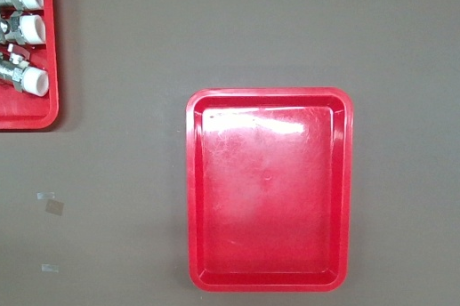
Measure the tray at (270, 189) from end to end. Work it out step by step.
Real span ≈ 32.9 cm
Edges: (269, 88), (269, 291)
Span in pixels = 291 − 88 = 203 px
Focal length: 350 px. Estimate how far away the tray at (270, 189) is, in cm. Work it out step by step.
Distance from the camera = focal length × real span / span in pixels = 350 × 32.9 / 203 = 56.7 cm
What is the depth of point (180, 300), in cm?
62.0
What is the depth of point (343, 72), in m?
0.558
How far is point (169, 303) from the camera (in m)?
0.621
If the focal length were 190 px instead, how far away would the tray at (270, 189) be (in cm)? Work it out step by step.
Distance from the camera = focal length × real span / span in pixels = 190 × 32.9 / 203 = 30.8 cm
